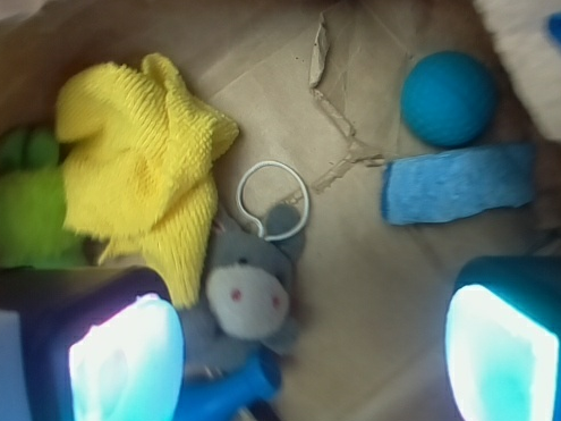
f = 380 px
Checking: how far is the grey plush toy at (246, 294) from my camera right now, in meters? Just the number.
0.131
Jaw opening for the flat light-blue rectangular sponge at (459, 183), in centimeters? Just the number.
2.8
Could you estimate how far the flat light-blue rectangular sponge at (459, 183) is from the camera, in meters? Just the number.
0.150
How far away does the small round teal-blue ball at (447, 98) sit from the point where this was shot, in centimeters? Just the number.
15.3
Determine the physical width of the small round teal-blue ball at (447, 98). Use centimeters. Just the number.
4.0
